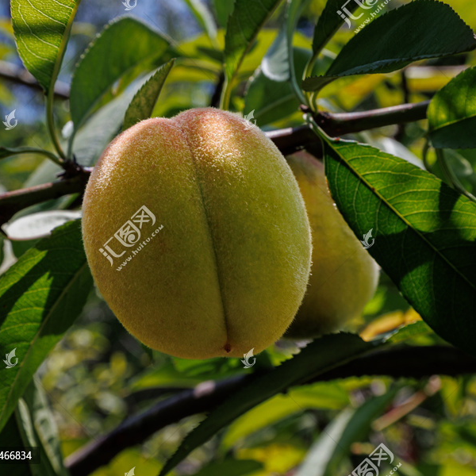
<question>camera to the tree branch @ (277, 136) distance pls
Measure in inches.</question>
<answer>8.6 in</answer>
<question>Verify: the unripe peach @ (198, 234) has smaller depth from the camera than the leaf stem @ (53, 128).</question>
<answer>yes</answer>
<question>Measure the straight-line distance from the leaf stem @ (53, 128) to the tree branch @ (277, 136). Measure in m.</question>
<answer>0.065 m</answer>
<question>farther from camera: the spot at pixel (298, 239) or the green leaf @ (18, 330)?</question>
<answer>the green leaf @ (18, 330)</answer>
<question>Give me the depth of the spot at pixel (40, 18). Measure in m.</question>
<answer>0.207 m</answer>
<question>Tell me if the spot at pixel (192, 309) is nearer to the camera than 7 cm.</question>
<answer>no</answer>
